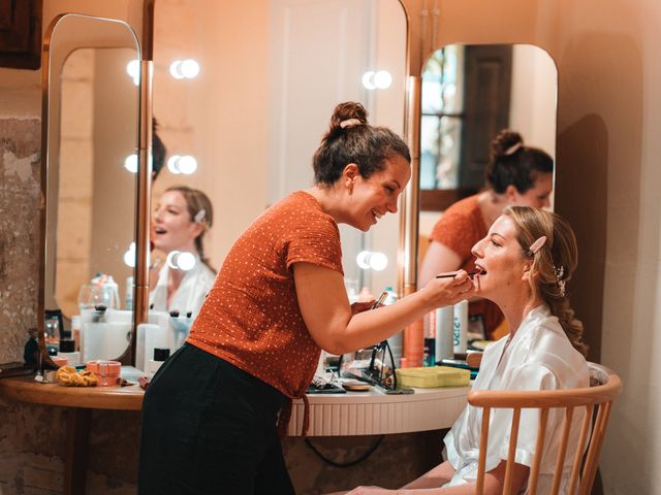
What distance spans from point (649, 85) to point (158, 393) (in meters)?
1.41

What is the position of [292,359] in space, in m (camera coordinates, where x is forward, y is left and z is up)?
(1.76, 0.07, -0.22)

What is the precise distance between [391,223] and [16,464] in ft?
4.12

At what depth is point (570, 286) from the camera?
2781 mm

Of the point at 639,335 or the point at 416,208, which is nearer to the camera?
the point at 639,335

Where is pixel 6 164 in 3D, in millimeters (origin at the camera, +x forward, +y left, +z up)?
(2367, 845, 217)

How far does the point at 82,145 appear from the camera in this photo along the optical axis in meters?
2.50

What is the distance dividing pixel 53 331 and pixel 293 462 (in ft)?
2.53

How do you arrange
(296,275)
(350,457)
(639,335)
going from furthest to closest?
(350,457)
(639,335)
(296,275)

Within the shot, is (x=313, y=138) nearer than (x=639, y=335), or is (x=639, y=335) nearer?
(x=639, y=335)

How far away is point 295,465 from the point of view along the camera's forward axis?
261 cm

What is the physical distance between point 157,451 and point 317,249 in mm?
499

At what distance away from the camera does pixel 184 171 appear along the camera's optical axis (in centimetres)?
265

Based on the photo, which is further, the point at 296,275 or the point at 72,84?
the point at 72,84

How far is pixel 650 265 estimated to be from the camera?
219cm

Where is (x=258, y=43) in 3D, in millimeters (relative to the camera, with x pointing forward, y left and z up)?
(2684, 212, 604)

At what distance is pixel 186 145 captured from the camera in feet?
8.71

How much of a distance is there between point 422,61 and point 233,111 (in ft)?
1.92

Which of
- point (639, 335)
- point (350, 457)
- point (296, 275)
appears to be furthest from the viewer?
point (350, 457)

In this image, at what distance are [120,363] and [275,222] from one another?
85cm

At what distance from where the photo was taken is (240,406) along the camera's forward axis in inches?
67.7

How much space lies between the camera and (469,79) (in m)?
3.62

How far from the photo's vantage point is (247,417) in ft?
5.68
